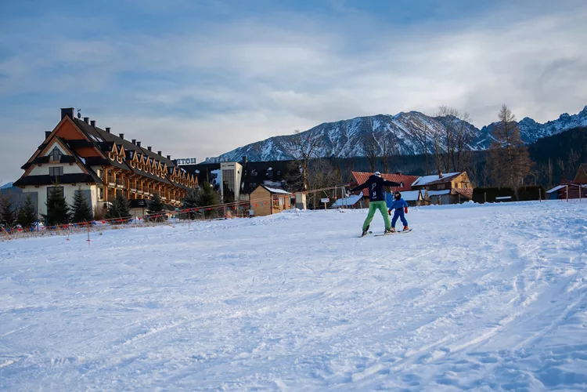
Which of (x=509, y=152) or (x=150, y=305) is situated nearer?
(x=150, y=305)

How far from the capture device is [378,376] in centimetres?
447

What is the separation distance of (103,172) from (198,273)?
49762mm

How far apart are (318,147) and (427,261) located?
49897 mm

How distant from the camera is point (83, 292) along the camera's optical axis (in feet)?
29.4

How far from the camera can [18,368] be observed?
17.1 feet

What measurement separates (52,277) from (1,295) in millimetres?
1860

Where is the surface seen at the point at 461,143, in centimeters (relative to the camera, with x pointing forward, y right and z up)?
(6700, 2251, 698)

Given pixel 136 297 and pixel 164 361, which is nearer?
pixel 164 361

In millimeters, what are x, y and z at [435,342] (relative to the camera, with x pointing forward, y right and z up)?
(5270, 1498, -1539)

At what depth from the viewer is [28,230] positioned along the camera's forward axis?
100.0 ft

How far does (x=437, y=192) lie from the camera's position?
67.6m

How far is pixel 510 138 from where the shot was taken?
58219 mm

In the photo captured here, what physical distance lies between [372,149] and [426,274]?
2556 inches

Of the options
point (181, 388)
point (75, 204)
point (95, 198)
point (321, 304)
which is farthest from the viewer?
point (95, 198)

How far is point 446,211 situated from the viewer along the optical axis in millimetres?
26672

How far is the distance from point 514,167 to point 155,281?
5415 centimetres

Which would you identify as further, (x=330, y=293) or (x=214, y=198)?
(x=214, y=198)

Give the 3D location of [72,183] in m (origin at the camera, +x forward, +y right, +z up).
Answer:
(53.41, -23.63, 1.30)

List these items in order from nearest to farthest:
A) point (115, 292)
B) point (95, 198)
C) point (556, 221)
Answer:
point (115, 292) < point (556, 221) < point (95, 198)

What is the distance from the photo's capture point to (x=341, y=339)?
18.3ft

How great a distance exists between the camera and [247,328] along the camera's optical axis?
620 centimetres

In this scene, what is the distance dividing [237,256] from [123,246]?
6.54m
